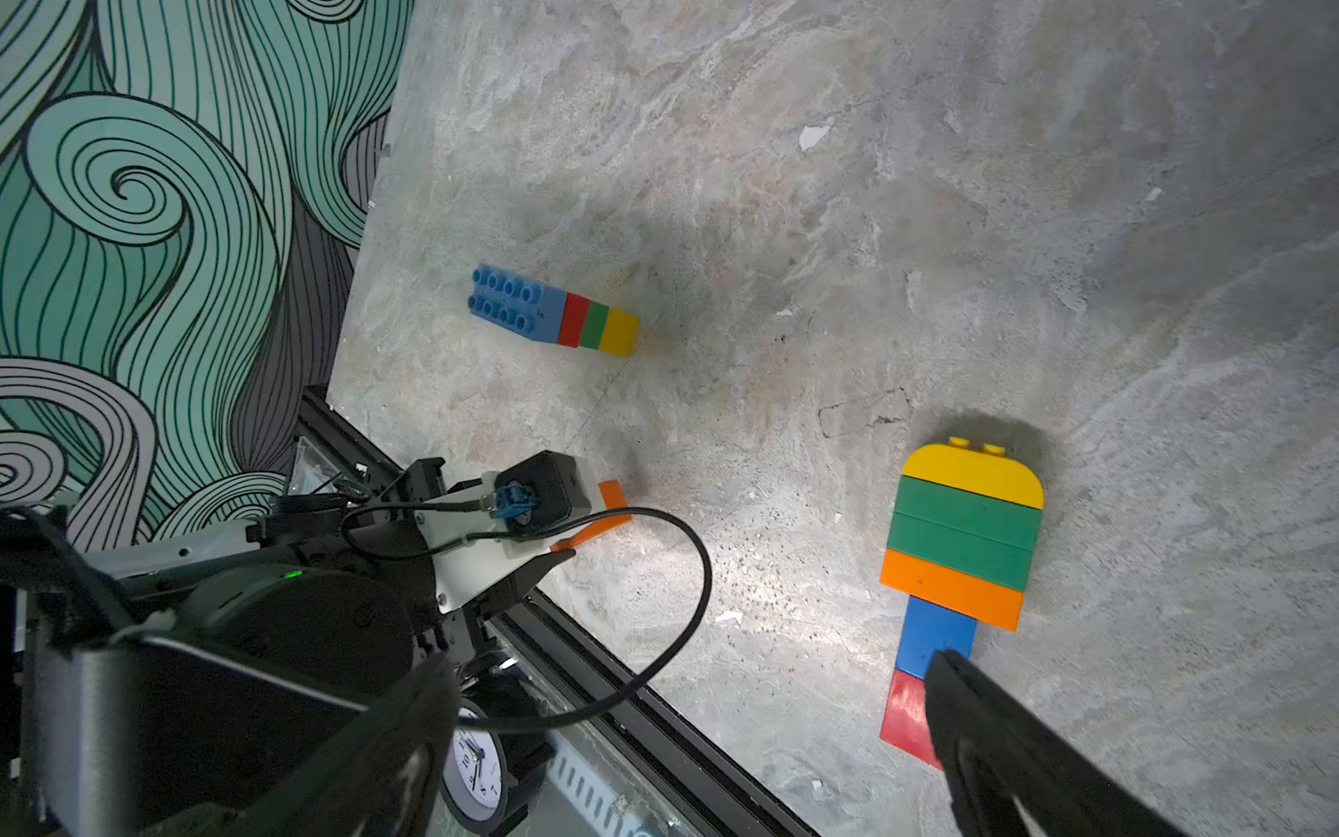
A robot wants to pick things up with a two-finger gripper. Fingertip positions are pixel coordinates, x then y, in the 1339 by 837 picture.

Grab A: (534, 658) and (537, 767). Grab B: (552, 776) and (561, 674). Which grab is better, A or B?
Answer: A

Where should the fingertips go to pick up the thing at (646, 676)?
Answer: [[505, 668], [540, 755]]

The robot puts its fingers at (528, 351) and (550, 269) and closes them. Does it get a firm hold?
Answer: Yes

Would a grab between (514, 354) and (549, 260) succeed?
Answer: Yes

